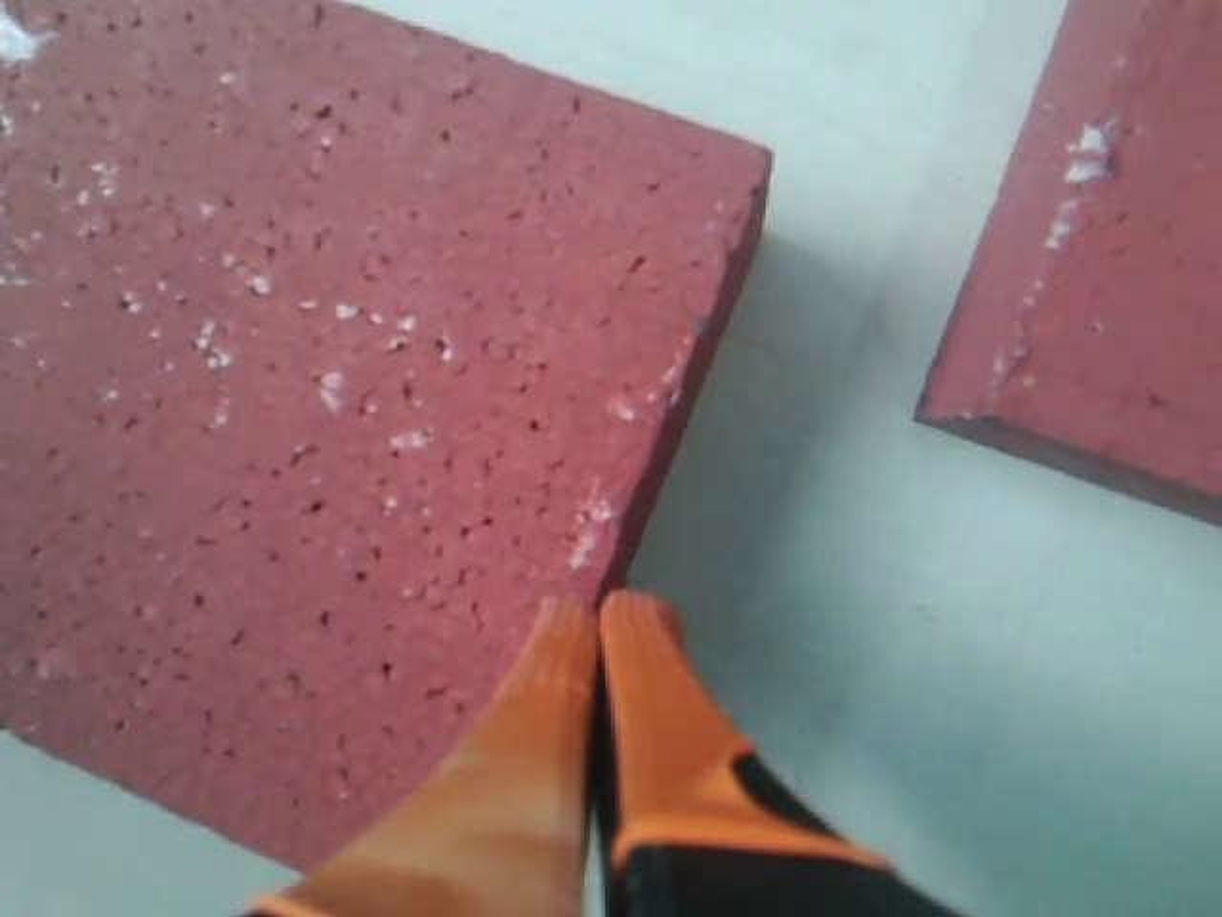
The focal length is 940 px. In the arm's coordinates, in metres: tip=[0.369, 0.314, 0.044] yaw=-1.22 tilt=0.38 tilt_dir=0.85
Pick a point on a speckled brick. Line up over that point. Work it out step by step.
Speckled brick: at (367, 295)
Where the gripper would land: (656, 579)
Offset right in the image ≈ -0.037 m
Offset up in the image ≈ 0.049 m
Image right, in the arm's axes = (cos(yaw), sin(yaw)) = (cos(-1.22), sin(-1.22)) = (0.344, -0.939)
Image up, in the arm's axes = (-sin(yaw), cos(yaw)) = (0.939, 0.344)
Move = offset right × image right + offset up × image up = -0.037 × (0.344, -0.939) + 0.049 × (0.939, 0.344) = (0.033, 0.052) m
Target = tip + move = (0.369, 0.314) + (0.033, 0.052) = (0.402, 0.366) m
Length of the move = √(0.033² + 0.052²) = 0.062 m
Lined up before moving (within 0.02 m)? 0.062 ≥ 0.02, so no
